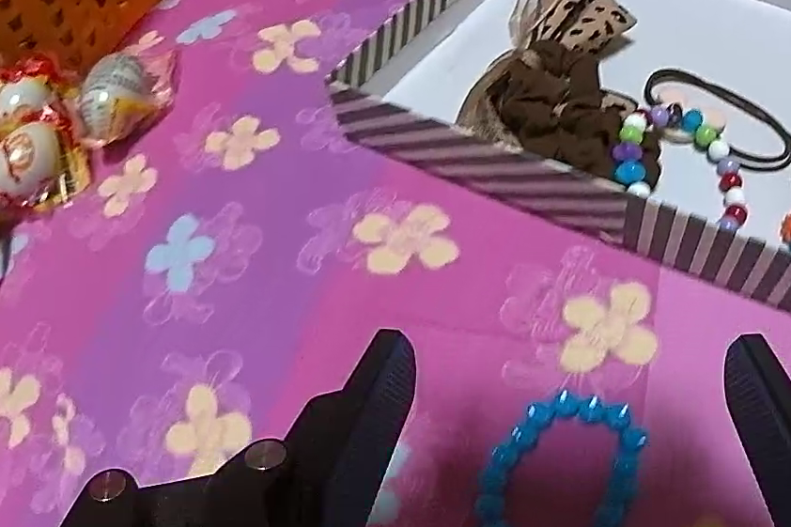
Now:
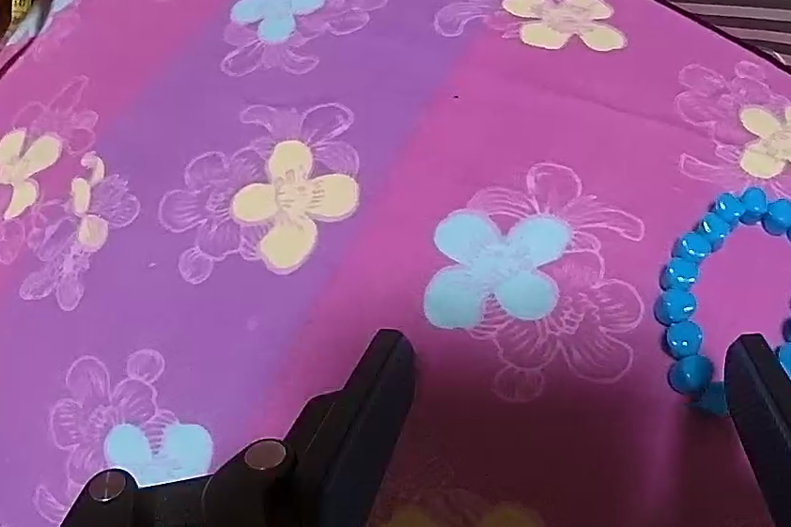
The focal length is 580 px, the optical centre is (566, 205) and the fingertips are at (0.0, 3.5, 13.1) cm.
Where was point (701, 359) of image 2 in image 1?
out of view
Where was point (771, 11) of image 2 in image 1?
[583, 203]
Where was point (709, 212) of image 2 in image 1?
[523, 420]
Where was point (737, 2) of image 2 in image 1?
[554, 197]
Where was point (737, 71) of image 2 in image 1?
[565, 261]
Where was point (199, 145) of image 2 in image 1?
[136, 390]
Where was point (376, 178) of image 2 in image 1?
[262, 415]
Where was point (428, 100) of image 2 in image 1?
[296, 343]
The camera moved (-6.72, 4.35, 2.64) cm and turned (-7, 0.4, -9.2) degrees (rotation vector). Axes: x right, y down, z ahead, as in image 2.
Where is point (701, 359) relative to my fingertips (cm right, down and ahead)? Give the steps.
Same point in image 1: out of view, so can't triangulate
Depth by eye ≈ 14.1 cm
Right of the camera ≈ 3.4 cm
Down from the camera ≈ 3.9 cm
Offset = (right, down, depth) − fingertips = (3.4, 3.9, 14.1) − (0.0, 3.5, 13.1) = (3.4, 0.4, 1.0) cm
Between the fingers? maybe
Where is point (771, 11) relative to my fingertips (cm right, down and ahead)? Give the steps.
Same point in image 1: (583, 203)
Lens distortion: too large to triangulate
Depth by eye ≈ 19.2 cm
Right of the camera ≈ 7.4 cm
Down from the camera ≈ -7.0 cm
Offset = (right, down, depth) − fingertips = (7.4, -7.0, 19.2) − (0.0, 3.5, 13.1) = (7.4, -10.5, 6.1) cm
Between the fingers? no
